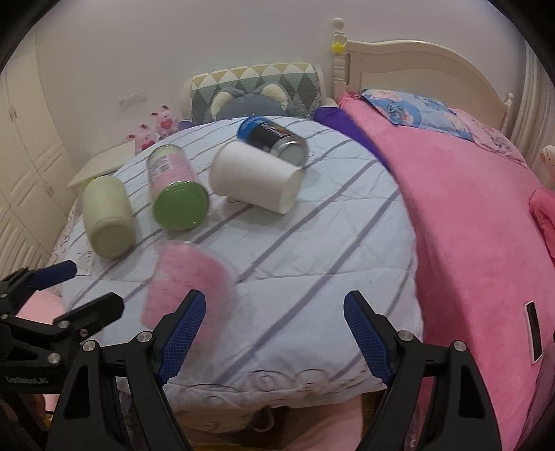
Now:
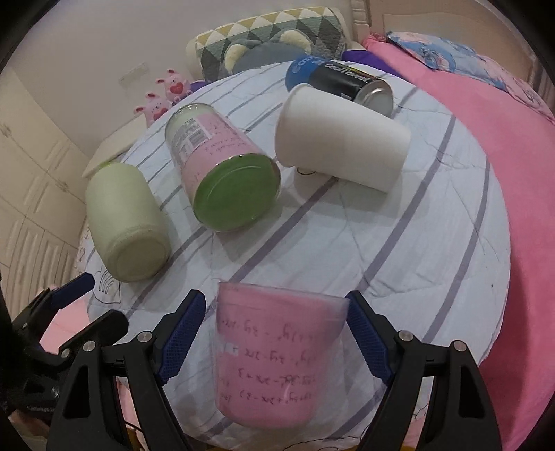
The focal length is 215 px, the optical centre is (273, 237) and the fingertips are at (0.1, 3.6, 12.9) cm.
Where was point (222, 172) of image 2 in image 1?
[171, 190]
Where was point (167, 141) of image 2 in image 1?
[147, 169]
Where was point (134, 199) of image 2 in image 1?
[117, 200]
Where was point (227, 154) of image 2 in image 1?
[177, 180]
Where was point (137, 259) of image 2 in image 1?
[111, 239]
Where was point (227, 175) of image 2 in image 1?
[174, 192]
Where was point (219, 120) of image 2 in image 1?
[182, 159]
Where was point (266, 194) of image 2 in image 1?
[199, 210]
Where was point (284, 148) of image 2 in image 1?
[214, 182]
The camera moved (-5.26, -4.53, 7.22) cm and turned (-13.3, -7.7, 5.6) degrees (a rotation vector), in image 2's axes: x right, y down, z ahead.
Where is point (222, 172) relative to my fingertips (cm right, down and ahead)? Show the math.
Match in image 1: (171, 190)
Lens distortion: too large to triangulate
Depth ≈ 12.0 cm
Right of the camera ≈ -3.0 cm
Down from the camera ≈ -3.8 cm
Offset = (right, down, depth) - fingertips = (-3.0, -3.8, 12.0) - (0.1, 3.6, 12.9) = (-3.1, -7.4, -0.9) cm
Would the fingertips close on that exact spot? no
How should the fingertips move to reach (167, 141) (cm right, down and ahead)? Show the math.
Match in image 1: (147, 169)
Lens distortion: too large to triangulate
Depth ≈ 18.5 cm
Right of the camera ≈ -11.0 cm
Down from the camera ≈ -9.8 cm
Offset = (right, down, depth) - fingertips = (-11.0, -9.8, 18.5) - (0.1, 3.6, 12.9) = (-11.1, -13.4, 5.6) cm
Would the fingertips close on that exact spot? no
